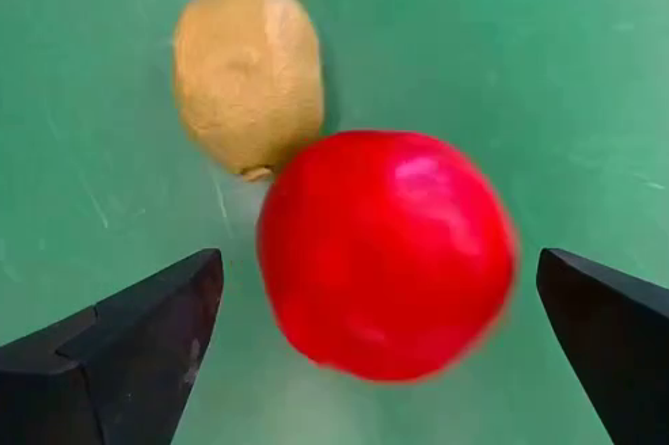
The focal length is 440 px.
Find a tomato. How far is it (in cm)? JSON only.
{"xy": [384, 255], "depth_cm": 10.1}
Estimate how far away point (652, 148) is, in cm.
16.3
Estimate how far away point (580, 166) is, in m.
0.16
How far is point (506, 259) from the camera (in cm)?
11.0
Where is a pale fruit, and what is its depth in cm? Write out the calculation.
Location: (250, 75)
Edges: (172, 85), (321, 71)
Size in the image = sqrt((321 - 172)**2 + (85 - 71)**2) = 150 px
True size ~ 4.2 cm
Depth = focal length * true size / size in the image = 440 * 4.2 / 150 = 12.3 cm
